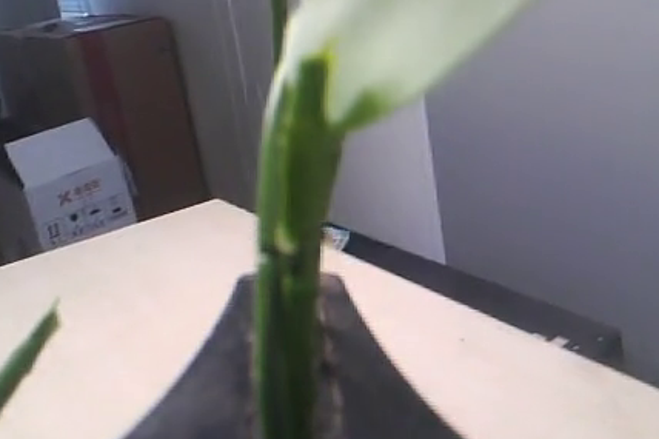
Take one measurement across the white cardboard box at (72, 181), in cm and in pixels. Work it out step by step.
True size ≈ 22.9 cm
Edge pixels: (25, 197), (122, 166)
Apparent size = √((122 - 25)² + (197 - 166)²) = 102 px
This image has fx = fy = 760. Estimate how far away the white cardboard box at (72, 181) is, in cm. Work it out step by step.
Depth = focal length · true size / apparent size = 760 · 22.9 / 102 = 170.6 cm
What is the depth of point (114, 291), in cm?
75.3
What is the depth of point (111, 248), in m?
0.869
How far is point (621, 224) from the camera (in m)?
0.882
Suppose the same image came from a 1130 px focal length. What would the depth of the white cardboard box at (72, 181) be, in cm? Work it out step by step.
Depth = focal length · true size / apparent size = 1130 · 22.9 / 102 = 253.7 cm
